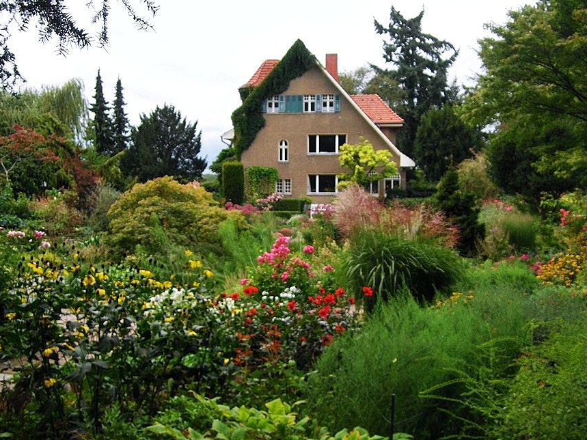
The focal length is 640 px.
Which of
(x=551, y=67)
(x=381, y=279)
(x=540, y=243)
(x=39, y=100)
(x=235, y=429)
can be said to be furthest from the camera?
(x=39, y=100)

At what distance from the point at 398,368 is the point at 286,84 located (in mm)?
28425

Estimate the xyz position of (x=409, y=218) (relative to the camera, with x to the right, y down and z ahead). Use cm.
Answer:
(147, -1, 810)

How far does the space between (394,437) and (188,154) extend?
3846 centimetres

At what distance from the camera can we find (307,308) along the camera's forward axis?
16.7 ft

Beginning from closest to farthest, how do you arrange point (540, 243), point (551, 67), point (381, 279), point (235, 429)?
point (235, 429), point (381, 279), point (540, 243), point (551, 67)

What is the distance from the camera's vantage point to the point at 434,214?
1058 cm

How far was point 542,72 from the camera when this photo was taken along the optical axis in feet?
46.9

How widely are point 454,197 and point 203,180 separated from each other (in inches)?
1234

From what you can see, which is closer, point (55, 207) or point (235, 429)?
point (235, 429)

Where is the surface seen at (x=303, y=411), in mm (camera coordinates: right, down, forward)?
(51, 1010, 3369)

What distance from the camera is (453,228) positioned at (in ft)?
31.9

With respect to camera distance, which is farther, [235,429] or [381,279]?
[381,279]

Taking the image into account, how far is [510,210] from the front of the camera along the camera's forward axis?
568 inches

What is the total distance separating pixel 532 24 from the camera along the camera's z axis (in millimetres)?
14465

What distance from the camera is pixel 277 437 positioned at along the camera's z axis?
8.50ft

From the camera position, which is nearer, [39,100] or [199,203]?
[199,203]

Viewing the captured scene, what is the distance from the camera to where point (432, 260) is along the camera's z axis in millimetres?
6801

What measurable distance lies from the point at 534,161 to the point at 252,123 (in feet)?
48.1

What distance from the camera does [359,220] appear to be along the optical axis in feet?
28.3

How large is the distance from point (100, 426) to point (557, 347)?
2.59 metres

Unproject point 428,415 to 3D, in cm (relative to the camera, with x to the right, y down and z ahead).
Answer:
(77, 111, 363)

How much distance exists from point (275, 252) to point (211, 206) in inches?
235
